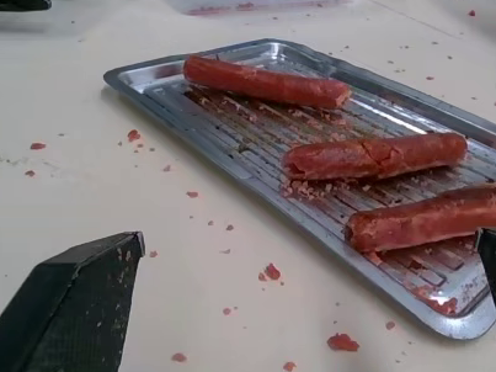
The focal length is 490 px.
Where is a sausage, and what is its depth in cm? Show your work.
Location: (326, 94)
Opposite edges: (184, 70), (349, 98)
Apparent span = √((349 − 184)² + (98 − 70)²) = 167 px
Real span ≈ 9.5 cm
Distance = focal length × real span / apparent span = 490 × 9.5 / 167 = 27.9 cm
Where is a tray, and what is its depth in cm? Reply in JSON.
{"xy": [244, 134], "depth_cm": 25.2}
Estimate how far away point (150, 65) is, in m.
0.282
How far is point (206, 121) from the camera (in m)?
0.258
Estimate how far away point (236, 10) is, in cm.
42.7
